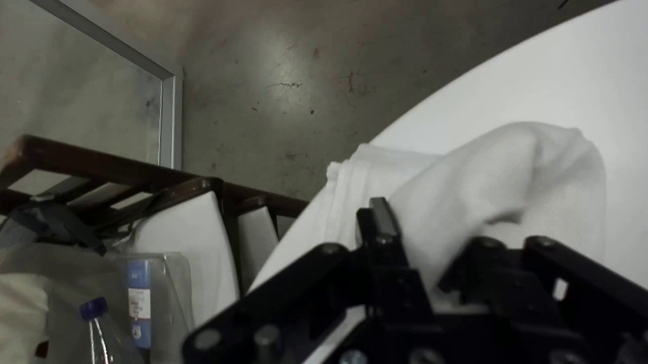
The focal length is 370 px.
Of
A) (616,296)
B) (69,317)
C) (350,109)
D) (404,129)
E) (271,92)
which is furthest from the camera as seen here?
(271,92)

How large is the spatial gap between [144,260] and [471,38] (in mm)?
1048

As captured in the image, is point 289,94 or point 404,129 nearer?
point 404,129

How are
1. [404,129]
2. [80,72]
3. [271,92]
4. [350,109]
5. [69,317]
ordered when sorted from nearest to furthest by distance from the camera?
1. [404,129]
2. [69,317]
3. [350,109]
4. [271,92]
5. [80,72]

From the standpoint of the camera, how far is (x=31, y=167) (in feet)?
1.526

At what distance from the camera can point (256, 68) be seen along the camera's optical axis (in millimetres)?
1459

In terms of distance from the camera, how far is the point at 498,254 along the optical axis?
12.0cm

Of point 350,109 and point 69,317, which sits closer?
point 69,317

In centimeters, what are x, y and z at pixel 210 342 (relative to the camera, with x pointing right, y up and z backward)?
(-2.5, -3.6, -8.3)

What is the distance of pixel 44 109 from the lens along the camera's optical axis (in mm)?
2007

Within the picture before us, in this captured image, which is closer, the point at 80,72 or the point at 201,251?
the point at 201,251

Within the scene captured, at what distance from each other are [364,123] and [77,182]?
82.7 centimetres

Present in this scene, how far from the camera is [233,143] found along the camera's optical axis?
142.6 cm

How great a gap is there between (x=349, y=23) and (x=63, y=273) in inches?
44.95

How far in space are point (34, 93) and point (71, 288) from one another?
7.044 ft

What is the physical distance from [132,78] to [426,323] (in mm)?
1956

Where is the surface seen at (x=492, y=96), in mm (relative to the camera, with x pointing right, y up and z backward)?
(128, 66, -284)

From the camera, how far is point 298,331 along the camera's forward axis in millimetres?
101

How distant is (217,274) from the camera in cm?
53.1

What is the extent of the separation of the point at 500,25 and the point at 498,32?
2.2 cm

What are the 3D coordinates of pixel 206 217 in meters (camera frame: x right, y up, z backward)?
(-0.178, -0.054, -0.561)

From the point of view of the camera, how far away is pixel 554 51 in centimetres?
27.2

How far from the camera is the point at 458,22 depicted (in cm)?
113.1
